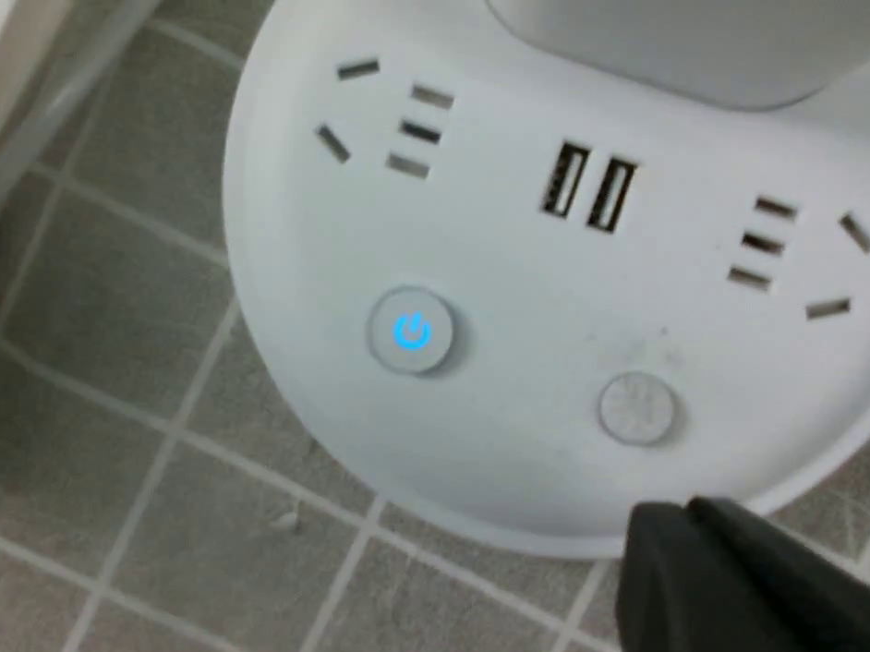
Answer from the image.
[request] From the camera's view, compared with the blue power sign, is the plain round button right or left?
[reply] Right.
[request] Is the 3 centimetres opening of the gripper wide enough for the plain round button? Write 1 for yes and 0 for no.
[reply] 1
